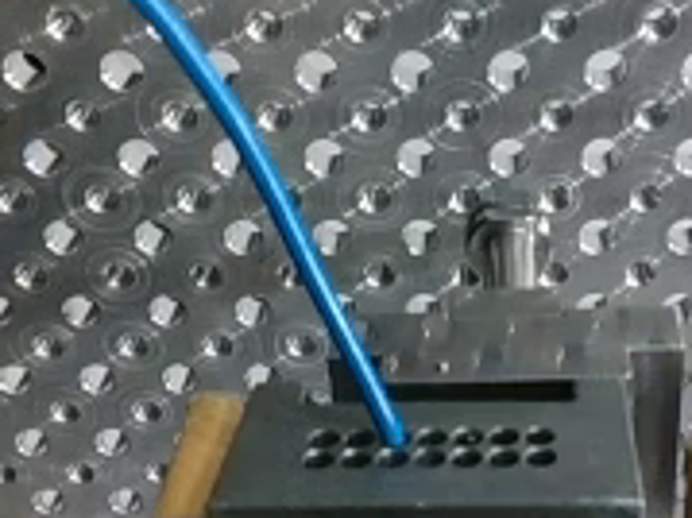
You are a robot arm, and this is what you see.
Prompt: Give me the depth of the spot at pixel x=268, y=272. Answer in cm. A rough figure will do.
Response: 27 cm.

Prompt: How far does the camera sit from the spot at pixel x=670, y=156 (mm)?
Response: 243 mm.

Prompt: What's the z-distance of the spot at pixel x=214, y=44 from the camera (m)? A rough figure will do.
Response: 0.24 m.

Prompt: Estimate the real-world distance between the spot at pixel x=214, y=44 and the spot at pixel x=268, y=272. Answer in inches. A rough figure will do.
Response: 2 in.

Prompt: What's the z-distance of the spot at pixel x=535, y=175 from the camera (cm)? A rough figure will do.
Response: 25 cm.

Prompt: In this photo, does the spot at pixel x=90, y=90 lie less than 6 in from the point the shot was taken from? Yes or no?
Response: No.

